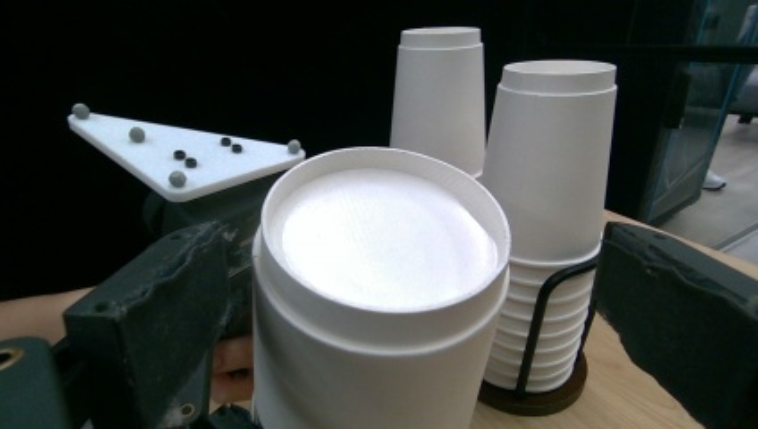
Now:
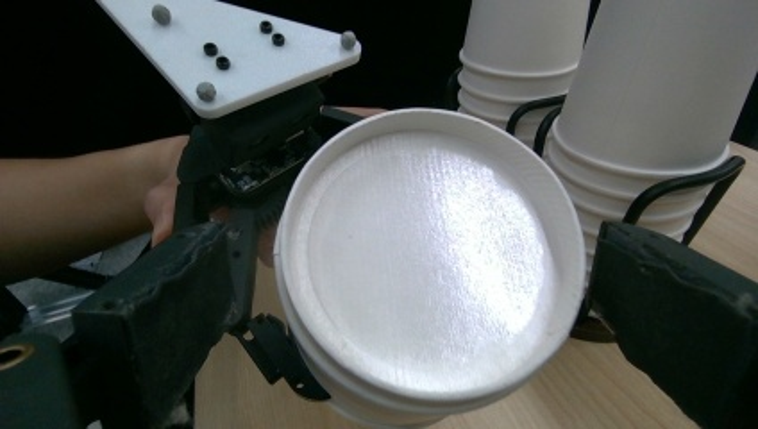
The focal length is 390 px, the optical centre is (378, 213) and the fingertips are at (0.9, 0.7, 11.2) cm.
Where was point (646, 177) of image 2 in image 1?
[546, 268]
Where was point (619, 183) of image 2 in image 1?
[527, 274]
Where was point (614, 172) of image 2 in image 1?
[522, 265]
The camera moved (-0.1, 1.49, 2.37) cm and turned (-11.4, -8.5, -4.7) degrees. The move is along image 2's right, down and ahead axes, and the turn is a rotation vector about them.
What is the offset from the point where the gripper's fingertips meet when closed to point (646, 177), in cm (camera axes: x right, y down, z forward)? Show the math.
Same point in image 1: (546, 268)
Lens distortion: small
Corrected for the turn = (546, 268) rotated by (11.4, 8.5, 4.7) degrees = (615, 208)
Disparity in x = 615 - 646 = -31 px
Pixels from centre = 615 - 378 = 237 px
Depth = (focal length * move right - pixels from centre * move ahead) / disparity = (390 * (-0.1) - 237 * 2.37) / (-31) = (-39 - 561.69) / (-31) = -600.69 / (-31) = 19.4 cm
Right of the camera ~ 13.5 cm
Down from the camera ~ -1.8 cm
Offset = (right, down, depth) - fingertips = (13.5, -1.8, 19.4) - (0.9, 0.7, 11.2) = (12.6, -2.5, 8.2) cm
Is that point where the fingertips would close? no
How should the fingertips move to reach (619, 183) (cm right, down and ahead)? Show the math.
Same point in image 1: (527, 274)
Lens distortion: small
Corrected for the turn = (527, 274) rotated by (11.4, 8.5, 4.7) degrees = (592, 212)
Disparity in y = 212 - 183 = 29 px
Pixels from centre = 212 - 213 = -1 px
Depth = (focal length * move down - pixels from centre * move ahead) / disparity = (390 * 1.49 - (-1) * 2.37) / 29 = (581.1 - (-2.37)) / 29 = 583.47 / 29 = 20.1 cm
Right of the camera ~ 12.6 cm
Down from the camera ~ -1.6 cm
Offset = (right, down, depth) - fingertips = (12.6, -1.6, 20.1) - (0.9, 0.7, 11.2) = (11.7, -2.3, 8.9) cm
Is that point where the fingertips would close? no
